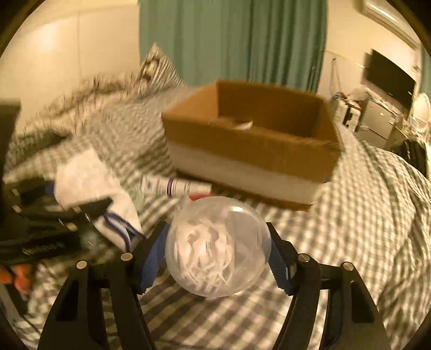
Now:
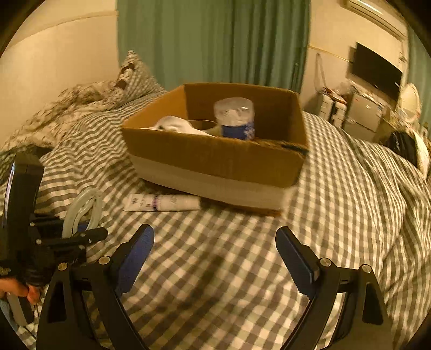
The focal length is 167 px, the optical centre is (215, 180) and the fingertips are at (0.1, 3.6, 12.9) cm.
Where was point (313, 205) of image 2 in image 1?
[336, 203]
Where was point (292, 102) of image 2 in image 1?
[319, 106]
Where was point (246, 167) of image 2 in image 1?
[288, 162]
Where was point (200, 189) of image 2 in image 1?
[240, 181]
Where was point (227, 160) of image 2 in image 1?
[274, 155]
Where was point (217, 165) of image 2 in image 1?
[264, 159]
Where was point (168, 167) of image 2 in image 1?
[210, 158]
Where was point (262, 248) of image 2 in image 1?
[296, 240]
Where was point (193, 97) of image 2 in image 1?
[225, 94]
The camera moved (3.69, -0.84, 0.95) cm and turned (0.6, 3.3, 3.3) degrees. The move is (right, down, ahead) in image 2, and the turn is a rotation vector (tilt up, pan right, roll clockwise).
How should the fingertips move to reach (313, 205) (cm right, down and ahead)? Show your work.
In image 1: (336, 203)
Lens distortion: too large to triangulate
Estimated depth ≈ 20.3 cm
Right of the camera ≈ 13.8 cm
Down from the camera ≈ 3.5 cm
From the fingertips = (right, down, depth) - fingertips = (13.8, 3.5, 20.3) - (0.1, 3.6, 12.9) = (13.7, -0.1, 7.4) cm
Between the fingers? no
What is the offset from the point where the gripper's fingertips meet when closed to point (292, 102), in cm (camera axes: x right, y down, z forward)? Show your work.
In image 1: (319, 106)
Lens distortion: too large to triangulate
Estimated depth ≈ 24.4 cm
Right of the camera ≈ 13.4 cm
Down from the camera ≈ -13.7 cm
From the fingertips = (right, down, depth) - fingertips = (13.4, -13.7, 24.4) - (0.1, 3.6, 12.9) = (13.3, -17.3, 11.5) cm
Between the fingers? no
